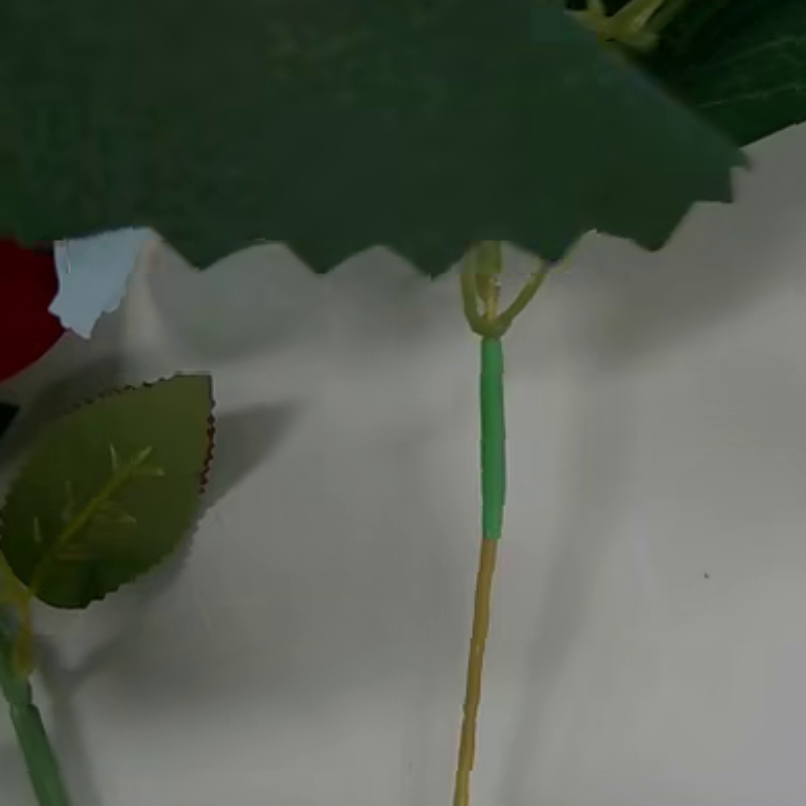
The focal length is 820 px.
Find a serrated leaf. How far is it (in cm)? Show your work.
Position in the image: (104, 494)
Opposite edges: (75, 412), (159, 560)
Apparent size = √((159 − 75)² + (560 − 412)²) = 170 px
Physical size ≈ 3.3 cm
Distance = focal length × physical size ÷ apparent size = 820 × 3.3 ÷ 170 = 15.9 cm
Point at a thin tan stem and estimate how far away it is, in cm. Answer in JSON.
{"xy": [487, 554], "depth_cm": 14.2}
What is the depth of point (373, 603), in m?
0.165
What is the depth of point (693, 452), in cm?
15.4
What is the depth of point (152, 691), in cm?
17.3
